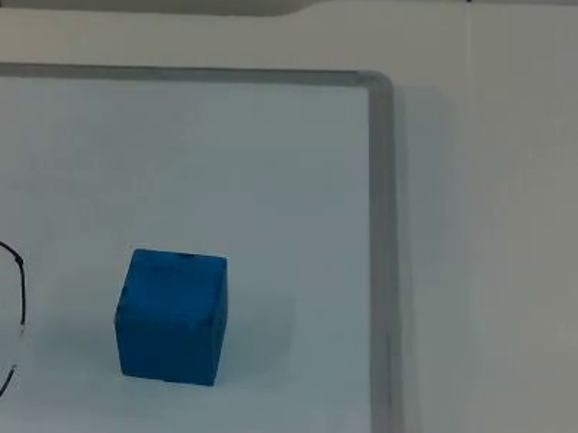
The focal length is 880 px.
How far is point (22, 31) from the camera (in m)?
0.706
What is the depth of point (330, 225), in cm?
53.8
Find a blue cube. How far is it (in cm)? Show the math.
Pixel: (172, 310)
Edges: (164, 379), (178, 253)
Span in the image = sqrt((178 - 164)^2 + (379 - 253)^2) = 127 px
True span ≈ 6.6 cm
Distance = focal length * true span / span in the image = 880 * 6.6 / 127 = 45.7 cm
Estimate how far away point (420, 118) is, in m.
0.609
